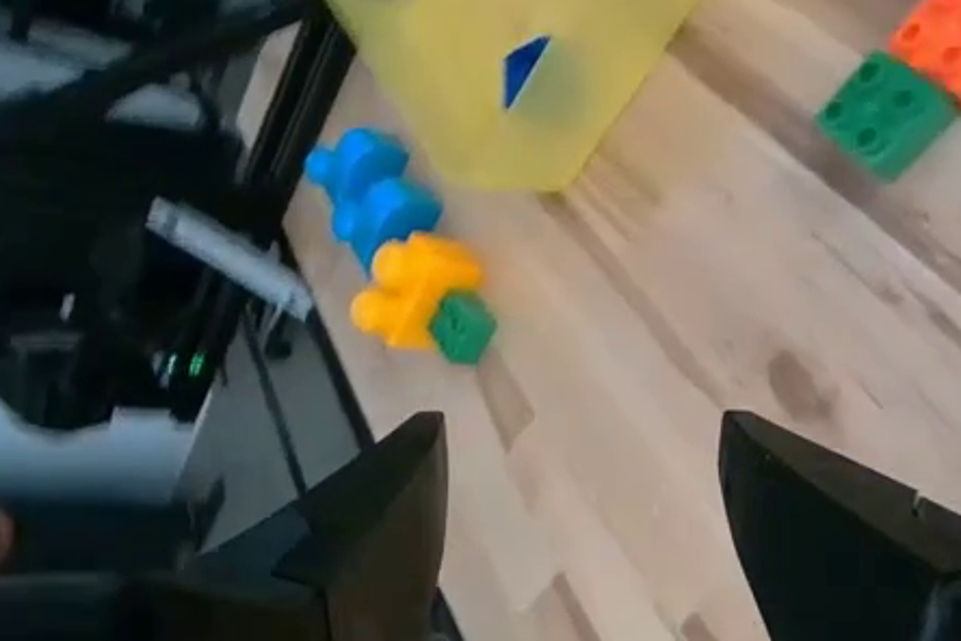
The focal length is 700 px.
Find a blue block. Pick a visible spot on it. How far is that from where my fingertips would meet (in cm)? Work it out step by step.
Where the fingertips would meet: at (594, 439), depth ≈ 10.9 cm
Blue block: at (399, 208), depth ≈ 43.9 cm
Forward = object depth - fingertip depth = 43.9 - 10.9 = 33.0 cm
Right of the fingertips ≈ -9.0 cm
Down from the fingertips ≈ -8.8 cm
Straight-line distance = √(forward² + right² + down²) = √(33.0² + (-9.0)² + (-8.8)²) = 35.3 cm
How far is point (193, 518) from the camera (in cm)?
314.6
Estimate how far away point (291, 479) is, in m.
2.457
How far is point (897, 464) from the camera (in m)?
0.248
